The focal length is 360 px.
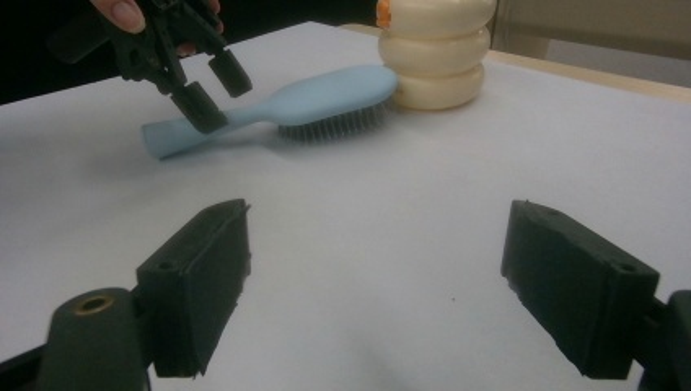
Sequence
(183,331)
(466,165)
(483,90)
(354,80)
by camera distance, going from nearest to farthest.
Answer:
(183,331)
(466,165)
(354,80)
(483,90)

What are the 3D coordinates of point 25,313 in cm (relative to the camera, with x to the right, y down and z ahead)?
(-17.7, 6.6, 19.5)

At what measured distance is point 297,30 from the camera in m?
0.626

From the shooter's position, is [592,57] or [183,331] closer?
[183,331]

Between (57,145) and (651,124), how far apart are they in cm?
54.6

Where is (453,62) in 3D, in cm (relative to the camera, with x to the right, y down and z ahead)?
(9.5, -11.5, 30.7)

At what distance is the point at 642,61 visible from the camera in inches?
53.66

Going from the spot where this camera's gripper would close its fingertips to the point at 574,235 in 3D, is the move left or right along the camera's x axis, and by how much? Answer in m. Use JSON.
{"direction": "right", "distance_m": 0.041}

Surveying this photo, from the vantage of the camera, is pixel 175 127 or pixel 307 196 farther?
pixel 175 127

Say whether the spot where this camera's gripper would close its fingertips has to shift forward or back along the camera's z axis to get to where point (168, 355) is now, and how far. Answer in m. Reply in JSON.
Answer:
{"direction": "back", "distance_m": 0.046}

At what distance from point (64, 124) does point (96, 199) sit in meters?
0.184

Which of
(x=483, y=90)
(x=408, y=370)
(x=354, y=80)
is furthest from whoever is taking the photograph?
(x=483, y=90)

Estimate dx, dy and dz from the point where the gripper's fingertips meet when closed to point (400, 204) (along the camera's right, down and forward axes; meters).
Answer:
(0.028, 0.000, 0.127)

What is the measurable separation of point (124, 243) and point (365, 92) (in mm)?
209

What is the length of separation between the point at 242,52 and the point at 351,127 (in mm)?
318

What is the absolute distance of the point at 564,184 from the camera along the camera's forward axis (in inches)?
9.50

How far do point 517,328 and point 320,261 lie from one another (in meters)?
0.106

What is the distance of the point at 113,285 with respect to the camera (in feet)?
0.667

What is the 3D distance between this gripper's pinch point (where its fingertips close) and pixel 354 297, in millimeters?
85

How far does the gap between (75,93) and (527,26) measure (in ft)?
5.690

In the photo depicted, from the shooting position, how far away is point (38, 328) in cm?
18.7

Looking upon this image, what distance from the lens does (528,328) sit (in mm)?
162

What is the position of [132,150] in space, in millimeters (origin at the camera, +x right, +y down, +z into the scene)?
(-199, -42, 331)

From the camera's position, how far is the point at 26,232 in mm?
251

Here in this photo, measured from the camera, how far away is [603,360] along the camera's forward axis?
0.229ft

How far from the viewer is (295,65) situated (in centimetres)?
48.0

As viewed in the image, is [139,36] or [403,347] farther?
[139,36]
